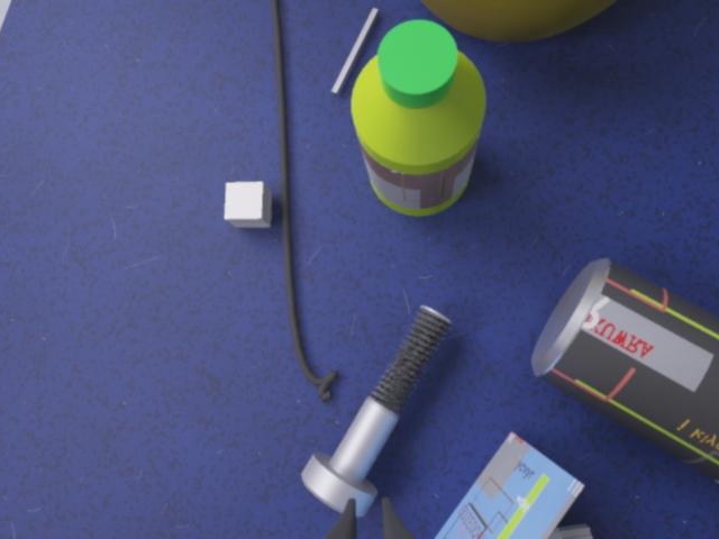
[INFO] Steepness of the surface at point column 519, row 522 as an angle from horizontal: 78 deg
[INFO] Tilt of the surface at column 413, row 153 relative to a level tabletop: 56 deg
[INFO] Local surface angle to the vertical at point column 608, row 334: 81 deg
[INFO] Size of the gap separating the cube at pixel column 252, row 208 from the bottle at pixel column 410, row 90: 5.9 cm
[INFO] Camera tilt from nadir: 11 deg
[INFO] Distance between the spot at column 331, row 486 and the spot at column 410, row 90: 18.4 cm
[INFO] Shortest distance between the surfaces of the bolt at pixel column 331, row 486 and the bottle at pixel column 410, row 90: 5.3 cm
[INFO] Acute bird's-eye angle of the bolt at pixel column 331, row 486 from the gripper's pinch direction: 58 deg
